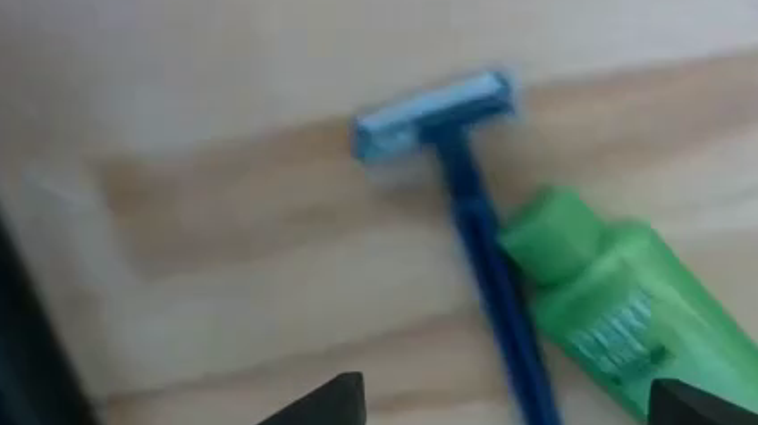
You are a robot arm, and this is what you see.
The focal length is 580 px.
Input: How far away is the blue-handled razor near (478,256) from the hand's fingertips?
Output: About 2.4 inches
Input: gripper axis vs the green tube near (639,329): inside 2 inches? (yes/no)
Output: Yes
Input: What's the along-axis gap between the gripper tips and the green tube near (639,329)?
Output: About 1.8 inches
